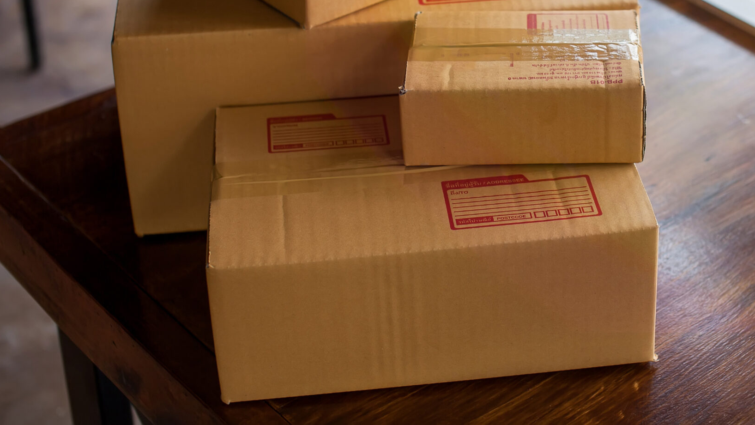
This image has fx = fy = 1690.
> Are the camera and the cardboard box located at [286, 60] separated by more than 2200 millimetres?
no
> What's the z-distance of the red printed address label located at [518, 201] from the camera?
100.6 centimetres
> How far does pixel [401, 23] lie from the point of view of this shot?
109.4 centimetres
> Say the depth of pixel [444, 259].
97.4 centimetres
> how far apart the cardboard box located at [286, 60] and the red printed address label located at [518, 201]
19.0 centimetres
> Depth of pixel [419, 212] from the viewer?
99.5 centimetres
